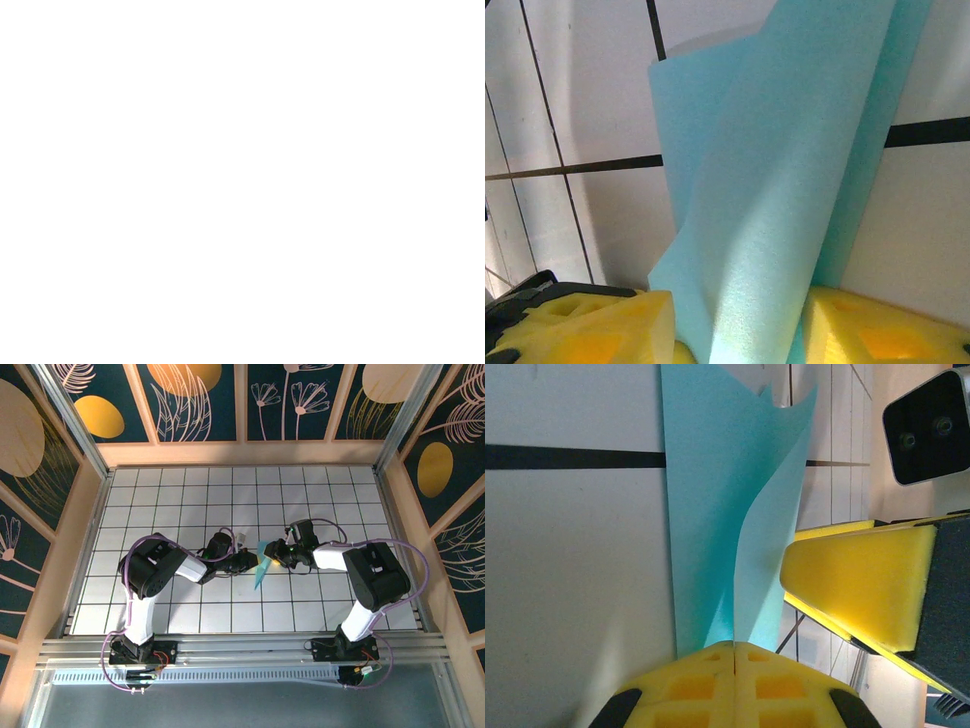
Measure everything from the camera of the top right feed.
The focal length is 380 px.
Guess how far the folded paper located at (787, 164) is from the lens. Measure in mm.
86 mm
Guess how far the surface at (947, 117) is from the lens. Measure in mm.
63 mm
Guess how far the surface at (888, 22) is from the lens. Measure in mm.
64 mm
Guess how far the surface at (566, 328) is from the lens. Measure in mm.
73 mm
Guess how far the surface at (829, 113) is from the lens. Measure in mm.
76 mm
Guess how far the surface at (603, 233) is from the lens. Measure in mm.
174 mm
